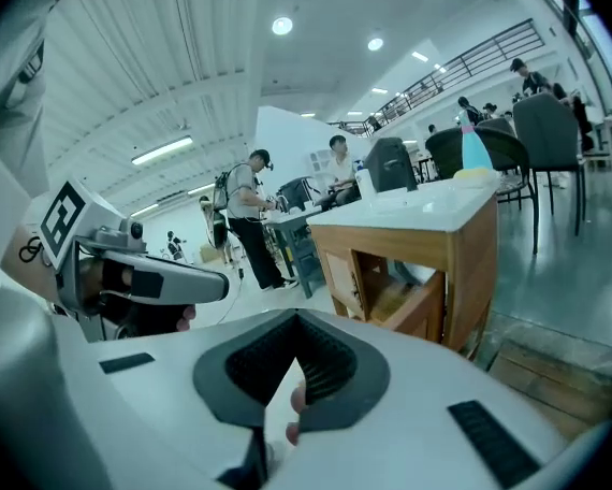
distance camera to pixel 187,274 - 11 centimetres
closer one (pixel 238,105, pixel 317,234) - pixel 317,234
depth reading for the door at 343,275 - 60 centimetres
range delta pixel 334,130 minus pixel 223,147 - 106 centimetres
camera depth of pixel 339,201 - 166 centimetres
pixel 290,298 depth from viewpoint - 163 centimetres
